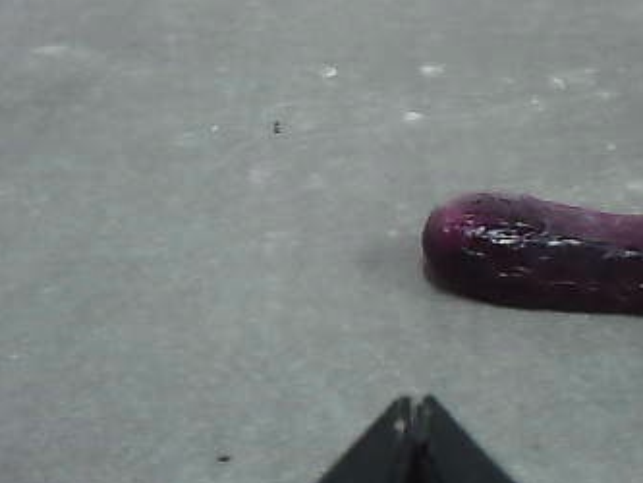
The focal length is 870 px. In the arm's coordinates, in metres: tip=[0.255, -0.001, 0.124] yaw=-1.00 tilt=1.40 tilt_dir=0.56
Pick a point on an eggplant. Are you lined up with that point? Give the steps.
Eggplant: at (613, 257)
Spot straight below the gripper: below the image
Error right in the image ≈ 0.078 m
Error up in the image ≈ 0.186 m
Image right, in the arm's axes = (cos(yaw), sin(yaw)) = (cos(-1.00), sin(-1.00)) = (0.540, -0.841)
Image up, in the arm's axes = (-sin(yaw), cos(yaw)) = (0.841, 0.540)
Move = error right × image right + error up × image up = 0.078 × (0.540, -0.841) + 0.186 × (0.841, 0.540) = (0.199, 0.035) m
Target = tip + move = (0.255, -0.001) + (0.199, 0.035) = (0.454, 0.034) m
Distance to move = √(0.199² + 0.035²) = 0.202 m
Lined up (within 0.02 m)? 0.202 ≥ 0.02, so no
